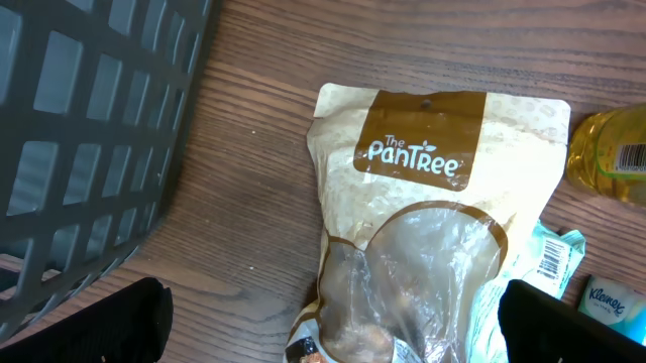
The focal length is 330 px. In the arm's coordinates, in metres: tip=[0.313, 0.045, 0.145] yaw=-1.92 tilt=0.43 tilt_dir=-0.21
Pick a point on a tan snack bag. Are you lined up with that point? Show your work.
Tan snack bag: at (434, 202)
Spot straight below the gripper: (334, 230)
Gap right in the picture ≈ 0.060 m
Gap up in the picture ≈ 0.019 m
Picture right, in the arm's axes = (cos(yaw), sin(yaw)) = (cos(-1.92), sin(-1.92)) = (-0.342, -0.940)
Picture up, in the arm's axes = (-sin(yaw), cos(yaw)) = (0.940, -0.342)
Move = gap right × picture right + gap up × picture up = 0.060 × (-0.342, -0.940) + 0.019 × (0.940, -0.342) = (-0.003, -0.063) m
Target = tip + move = (0.313, 0.045) + (-0.003, -0.063) = (0.310, -0.018) m
Distance to move = √((-0.003)² + (-0.063)²) = 0.063 m
Lined up (within 0.02 m)? 0.063 ≥ 0.02, so no
